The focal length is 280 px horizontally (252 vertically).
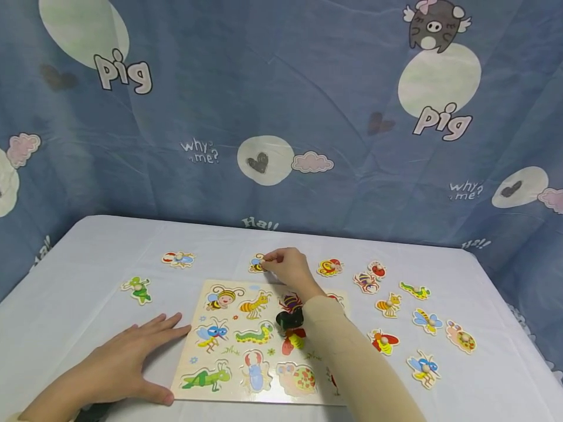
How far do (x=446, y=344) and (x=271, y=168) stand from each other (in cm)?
52.2

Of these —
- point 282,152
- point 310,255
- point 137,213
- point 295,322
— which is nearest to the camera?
point 295,322

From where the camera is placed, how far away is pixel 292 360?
0.480 meters

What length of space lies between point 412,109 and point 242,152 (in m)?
0.352

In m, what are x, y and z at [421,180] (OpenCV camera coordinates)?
(0.322, -0.078, 0.636)

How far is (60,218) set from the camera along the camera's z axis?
0.673m

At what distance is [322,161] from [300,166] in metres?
0.051

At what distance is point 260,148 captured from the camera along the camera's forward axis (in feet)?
1.922

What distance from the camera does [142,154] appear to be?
0.646 metres

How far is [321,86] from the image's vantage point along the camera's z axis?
1.704ft

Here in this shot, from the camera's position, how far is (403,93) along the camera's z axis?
0.522 meters

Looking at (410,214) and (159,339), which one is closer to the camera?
(159,339)

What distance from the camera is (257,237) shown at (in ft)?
2.341

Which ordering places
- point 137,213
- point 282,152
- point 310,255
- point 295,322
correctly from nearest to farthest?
1. point 295,322
2. point 282,152
3. point 310,255
4. point 137,213

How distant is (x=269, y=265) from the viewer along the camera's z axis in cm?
62.9

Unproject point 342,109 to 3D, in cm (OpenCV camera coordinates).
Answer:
(11.9, -21.8, 54.5)

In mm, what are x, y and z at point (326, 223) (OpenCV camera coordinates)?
(120, 35, 746)

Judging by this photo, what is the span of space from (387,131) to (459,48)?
182 millimetres

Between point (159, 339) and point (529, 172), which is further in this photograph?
point (529, 172)

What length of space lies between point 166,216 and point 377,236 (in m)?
0.565

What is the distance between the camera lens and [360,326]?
0.544 meters

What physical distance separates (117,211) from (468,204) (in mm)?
872

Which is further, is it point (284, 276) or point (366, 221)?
point (366, 221)
